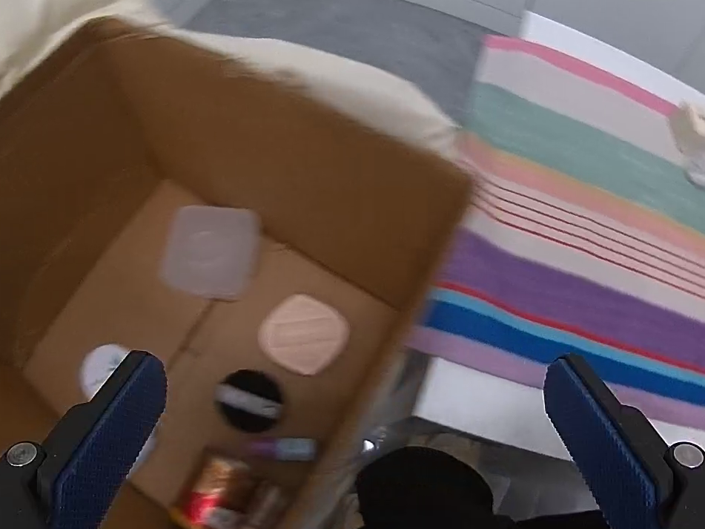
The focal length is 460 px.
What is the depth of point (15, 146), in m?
0.26
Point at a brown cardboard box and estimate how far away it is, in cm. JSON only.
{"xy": [83, 142], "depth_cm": 32.6}
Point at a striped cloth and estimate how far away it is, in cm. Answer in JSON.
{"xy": [639, 245], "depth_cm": 40.1}
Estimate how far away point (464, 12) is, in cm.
119.4
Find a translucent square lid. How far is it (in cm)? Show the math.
Location: (209, 251)
Endpoints: (200, 297), (222, 208)
Apparent size = sqrt((222 - 200)^2 + (297 - 208)^2) = 92 px
Real size ≈ 8.2 cm
Distance from the camera = focal length * real size / apparent size = 460 * 8.2 / 92 = 41.0 cm
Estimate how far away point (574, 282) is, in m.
0.38
